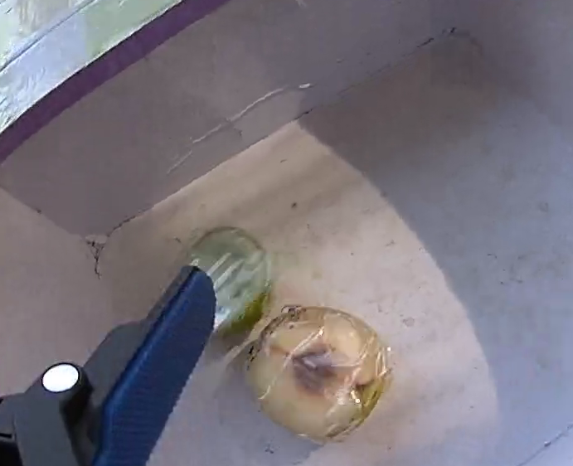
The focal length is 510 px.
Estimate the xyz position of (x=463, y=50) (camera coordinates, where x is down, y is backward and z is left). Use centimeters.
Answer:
(-11.6, -29.6, -11.2)

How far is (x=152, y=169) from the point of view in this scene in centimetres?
30.1

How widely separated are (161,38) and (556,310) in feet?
0.774

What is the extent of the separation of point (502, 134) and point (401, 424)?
17.0cm

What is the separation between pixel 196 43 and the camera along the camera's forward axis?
24.3 centimetres

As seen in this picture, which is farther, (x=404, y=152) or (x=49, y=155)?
(x=404, y=152)

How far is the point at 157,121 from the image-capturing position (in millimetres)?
272

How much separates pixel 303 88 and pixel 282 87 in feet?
0.046

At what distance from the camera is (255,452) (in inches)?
9.94

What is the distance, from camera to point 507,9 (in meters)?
0.243

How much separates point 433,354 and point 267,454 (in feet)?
0.329

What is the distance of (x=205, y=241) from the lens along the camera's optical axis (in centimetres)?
26.3

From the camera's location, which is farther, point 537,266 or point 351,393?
point 537,266

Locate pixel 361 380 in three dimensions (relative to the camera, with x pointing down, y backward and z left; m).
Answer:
(0.065, -0.217, -0.030)

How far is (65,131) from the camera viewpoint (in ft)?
0.806

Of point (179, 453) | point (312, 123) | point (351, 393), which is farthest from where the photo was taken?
point (312, 123)

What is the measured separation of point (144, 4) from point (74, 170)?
9.8 cm

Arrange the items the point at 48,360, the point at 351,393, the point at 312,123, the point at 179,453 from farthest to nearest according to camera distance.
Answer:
the point at 312,123, the point at 179,453, the point at 48,360, the point at 351,393

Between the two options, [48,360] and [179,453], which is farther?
[179,453]

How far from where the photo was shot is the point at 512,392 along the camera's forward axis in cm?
22.3

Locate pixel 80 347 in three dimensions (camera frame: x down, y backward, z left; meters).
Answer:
(0.067, -0.267, 0.117)

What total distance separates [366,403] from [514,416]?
74 mm

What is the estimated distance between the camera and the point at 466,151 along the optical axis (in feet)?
0.897
